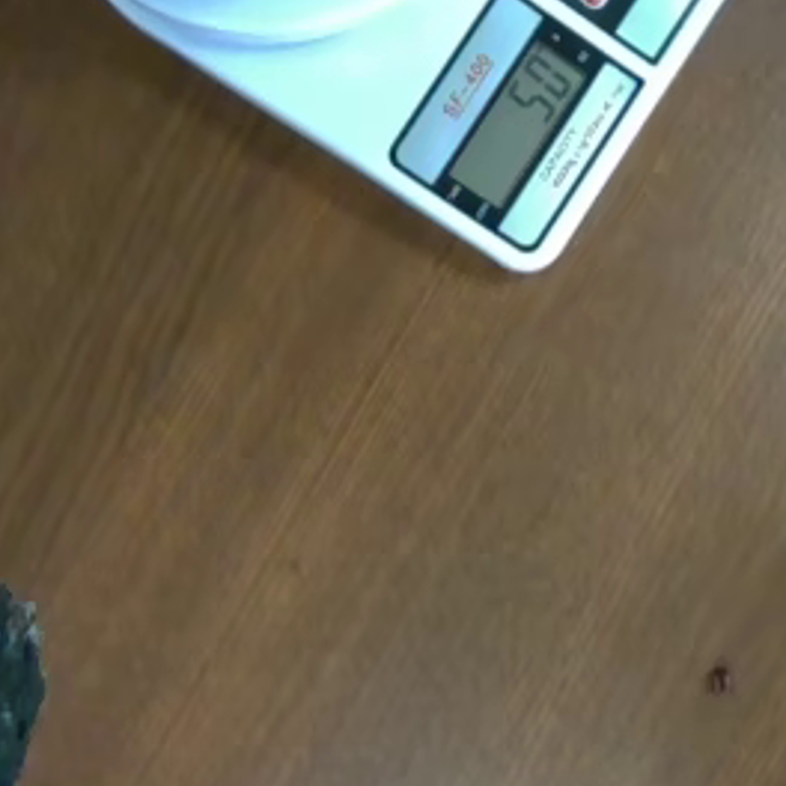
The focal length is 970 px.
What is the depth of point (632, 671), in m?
0.319
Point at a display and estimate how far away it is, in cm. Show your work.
Pixel: (546, 78)
Opposite edges: (472, 193), (563, 57)
Apparent size = √((563 − 472)² + (193 − 57)²) = 164 px
Real size ≈ 5.3 cm
Depth = focal length × real size / apparent size = 970 × 5.3 / 164 = 31.3 cm
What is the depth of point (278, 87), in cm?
30.1
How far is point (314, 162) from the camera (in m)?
0.324
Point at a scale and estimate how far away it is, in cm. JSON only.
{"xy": [465, 49], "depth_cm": 30.5}
